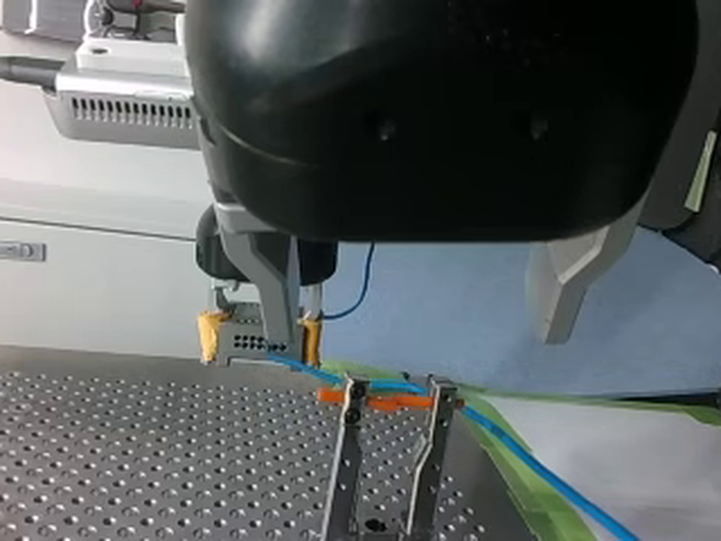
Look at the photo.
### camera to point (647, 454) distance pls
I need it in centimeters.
Looks like 60.4 cm.

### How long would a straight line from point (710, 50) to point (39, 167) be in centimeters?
It's about 113.1 cm.

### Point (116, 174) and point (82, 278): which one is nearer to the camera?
Looks like point (82, 278).

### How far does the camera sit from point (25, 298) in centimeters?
Estimated at 103.8 cm.

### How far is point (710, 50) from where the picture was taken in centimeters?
Point (710, 50) sits about 106.8 cm away.

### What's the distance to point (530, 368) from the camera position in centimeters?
Point (530, 368) sits about 77.5 cm away.

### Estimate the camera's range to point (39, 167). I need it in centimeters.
Somewhere near 122.7 cm.

